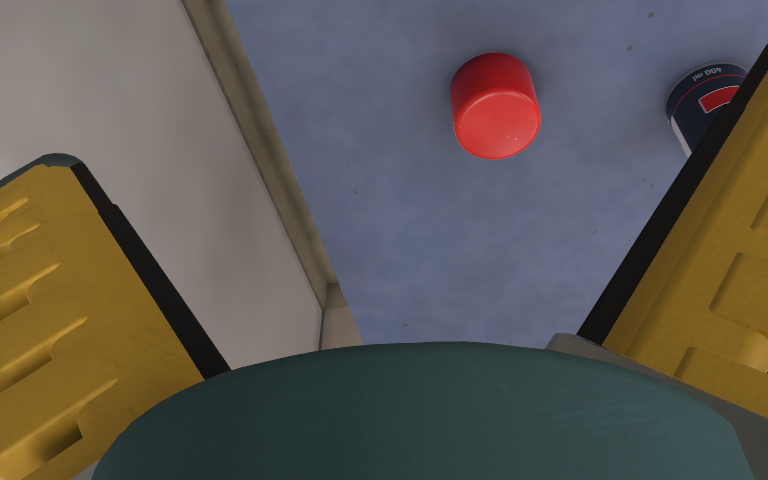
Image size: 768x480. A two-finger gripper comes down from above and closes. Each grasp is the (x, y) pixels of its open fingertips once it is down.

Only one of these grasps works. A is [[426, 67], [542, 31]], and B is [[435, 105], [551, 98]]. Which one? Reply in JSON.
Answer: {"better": "B", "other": "slips"}

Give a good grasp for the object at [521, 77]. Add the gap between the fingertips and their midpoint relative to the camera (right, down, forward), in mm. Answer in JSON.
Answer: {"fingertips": [[438, 115], [549, 90]], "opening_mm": 85, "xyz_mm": [84, -105, 497]}

